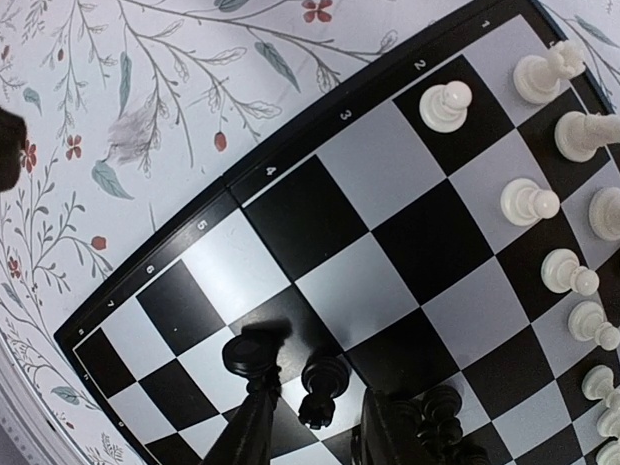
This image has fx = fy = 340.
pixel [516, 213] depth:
0.10 m
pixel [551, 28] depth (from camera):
0.09 m
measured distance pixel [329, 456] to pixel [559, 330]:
0.11 m
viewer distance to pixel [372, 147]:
0.11 m
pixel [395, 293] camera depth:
0.11 m
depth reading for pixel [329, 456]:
0.13 m
